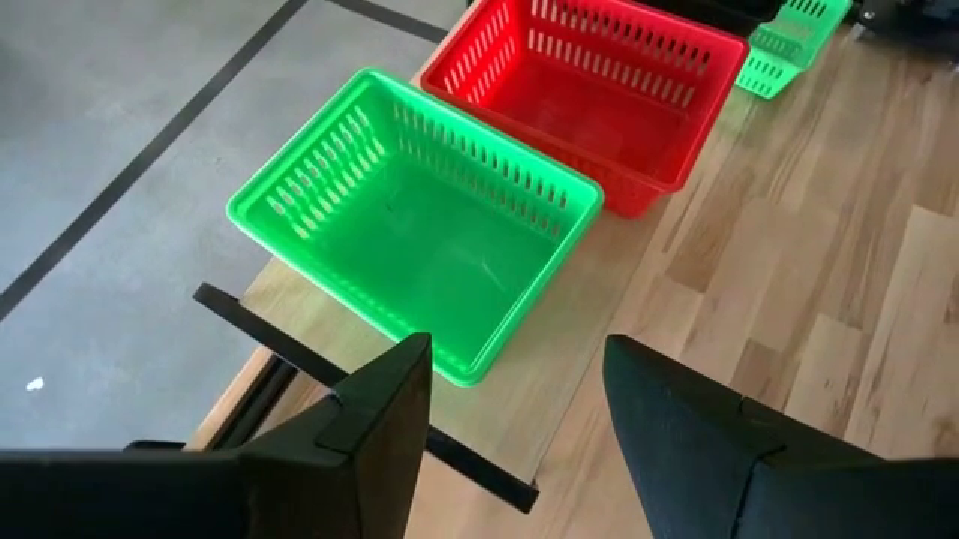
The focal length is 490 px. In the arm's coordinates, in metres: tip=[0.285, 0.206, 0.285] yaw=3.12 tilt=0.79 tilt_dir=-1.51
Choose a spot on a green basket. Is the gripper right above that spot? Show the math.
Green basket: pixel (412, 232)
Going straight down, the gripper lands at: (528, 437)
Error right in the image ≈ -0.066 m
Error up in the image ≈ 0.118 m
Image right, in the arm's axes = (cos(yaw), sin(yaw)) = (cos(3.12), sin(3.12)) = (-1.000, 0.022)
Image up, in the arm's axes = (-sin(yaw), cos(yaw)) = (-0.022, -1.000)
Move = error right · image right + error up · image up = -0.066 · (-1.000, 0.022) + 0.118 · (-0.022, -1.000) = (0.063, -0.119) m
New position = tip + move = (0.285, 0.206) + (0.063, -0.119) = (0.348, 0.087) m
Distance to move = √(0.063² + (-0.119)²) = 0.135 m
Lined up (within 0.02 m)? 0.135 ≥ 0.02, so no
